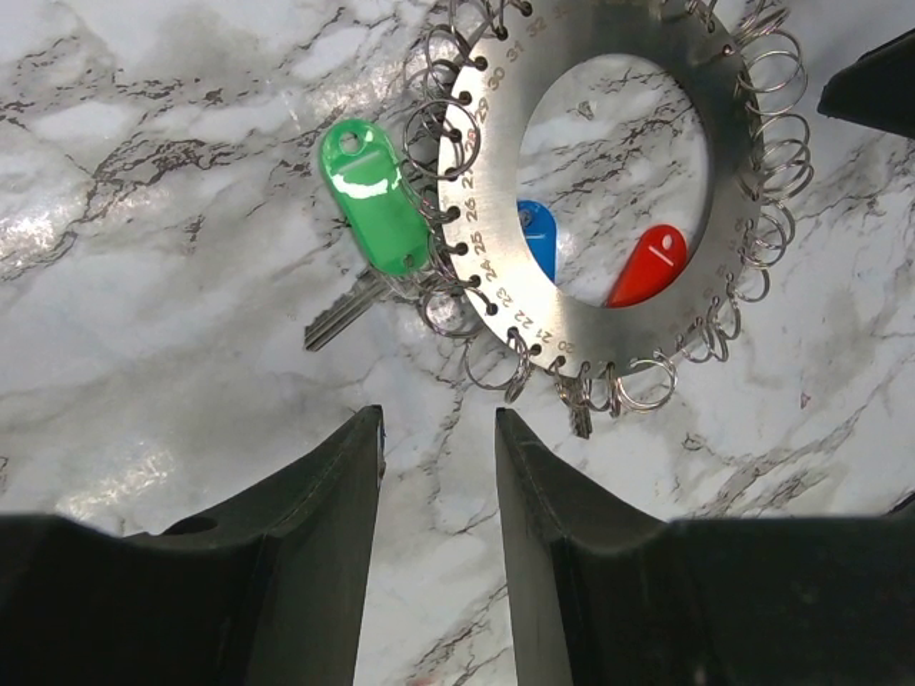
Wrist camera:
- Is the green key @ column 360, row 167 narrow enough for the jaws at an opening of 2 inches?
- Yes.
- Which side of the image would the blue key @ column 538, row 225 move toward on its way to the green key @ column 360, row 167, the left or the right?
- Left.
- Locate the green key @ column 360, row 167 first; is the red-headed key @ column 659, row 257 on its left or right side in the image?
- Right.
